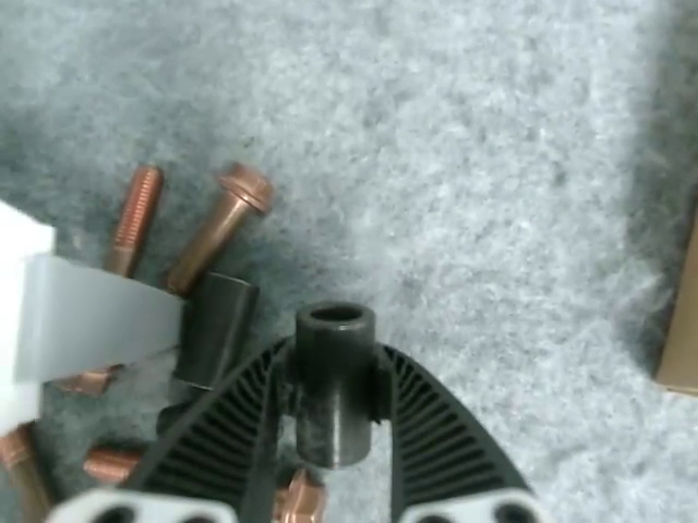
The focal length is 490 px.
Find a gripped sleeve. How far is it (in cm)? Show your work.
Position in the image: (335, 381)
Endpoints: (335, 302), (335, 469)
Apparent span = 469 − 302 = 167 px
Physical span ≈ 4.0 cm
Depth = focal length × physical span ÷ apparent span = 490 × 4.0 ÷ 167 = 11.7 cm
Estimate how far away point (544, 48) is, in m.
0.170
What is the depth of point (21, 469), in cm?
14.6
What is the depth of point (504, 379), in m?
0.151
